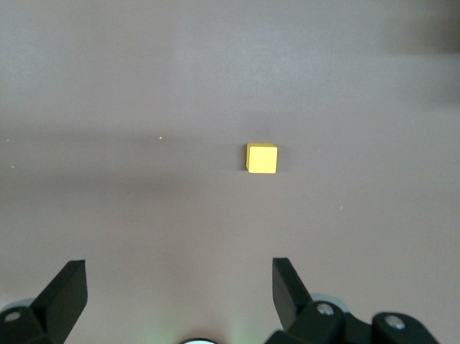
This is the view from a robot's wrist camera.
- breadth of the yellow block @ (261, 154): 5 centimeters
- lens-to-yellow block @ (261, 154) distance: 58 centimeters
